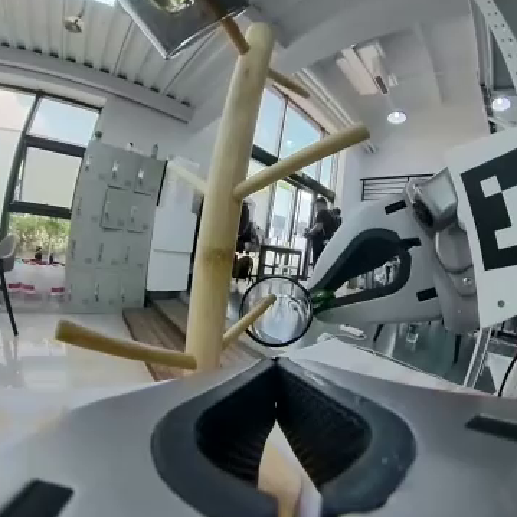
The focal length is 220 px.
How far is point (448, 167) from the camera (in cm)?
9.1
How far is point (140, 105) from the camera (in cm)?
239.5
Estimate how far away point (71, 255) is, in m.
1.78
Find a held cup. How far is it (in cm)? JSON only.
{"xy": [277, 313], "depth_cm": 16.9}
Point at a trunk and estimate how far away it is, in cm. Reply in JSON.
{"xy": [231, 179], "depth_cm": 10.8}
